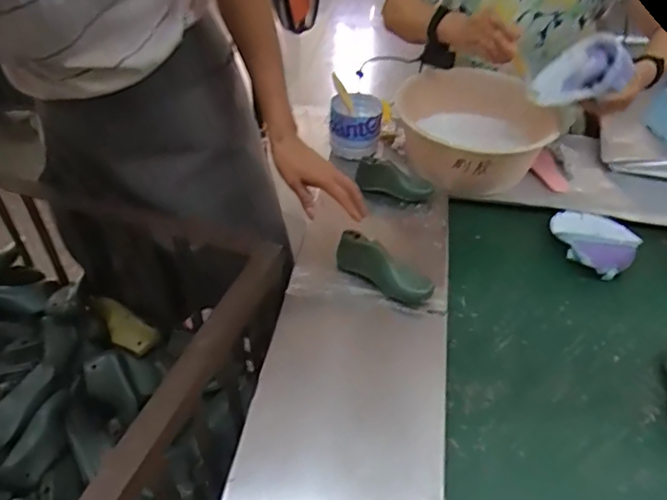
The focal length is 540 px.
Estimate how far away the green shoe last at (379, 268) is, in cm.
80.5
